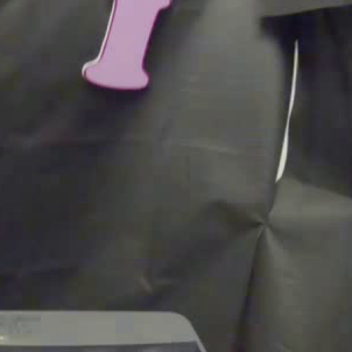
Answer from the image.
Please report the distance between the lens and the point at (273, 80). 78.5 centimeters.
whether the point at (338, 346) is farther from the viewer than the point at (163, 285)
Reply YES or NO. NO.
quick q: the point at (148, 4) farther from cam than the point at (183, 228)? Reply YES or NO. NO.
